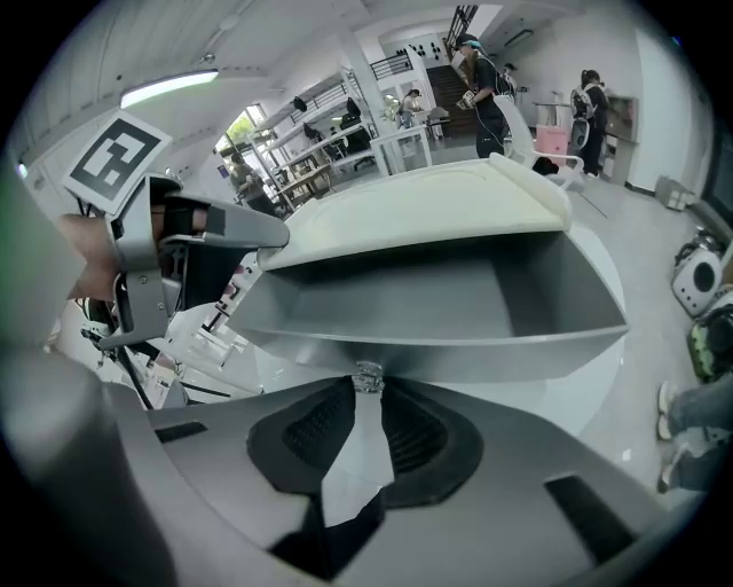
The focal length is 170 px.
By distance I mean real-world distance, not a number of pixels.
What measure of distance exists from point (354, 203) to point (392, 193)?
40 mm

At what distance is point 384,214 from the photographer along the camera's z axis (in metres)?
0.124

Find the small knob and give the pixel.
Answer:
[367,374]

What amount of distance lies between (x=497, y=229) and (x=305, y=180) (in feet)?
8.793

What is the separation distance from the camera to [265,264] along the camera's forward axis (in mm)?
148

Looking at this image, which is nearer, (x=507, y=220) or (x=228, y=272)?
(x=507, y=220)

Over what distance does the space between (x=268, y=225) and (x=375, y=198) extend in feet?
0.327

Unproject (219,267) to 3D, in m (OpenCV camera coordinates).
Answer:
(-0.145, -0.023, 0.136)

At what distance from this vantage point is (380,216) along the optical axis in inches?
4.88

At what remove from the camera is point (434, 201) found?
4.46 inches

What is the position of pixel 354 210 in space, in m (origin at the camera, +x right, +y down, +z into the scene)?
(-0.013, -0.075, 0.151)

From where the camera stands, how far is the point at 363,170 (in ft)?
9.966

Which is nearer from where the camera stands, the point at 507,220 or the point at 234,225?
the point at 507,220

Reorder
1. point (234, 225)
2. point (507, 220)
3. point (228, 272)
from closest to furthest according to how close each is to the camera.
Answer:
point (507, 220) → point (234, 225) → point (228, 272)

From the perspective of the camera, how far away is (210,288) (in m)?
0.139

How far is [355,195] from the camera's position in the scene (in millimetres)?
184

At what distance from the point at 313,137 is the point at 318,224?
122.84 inches

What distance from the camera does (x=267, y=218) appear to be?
0.415 ft
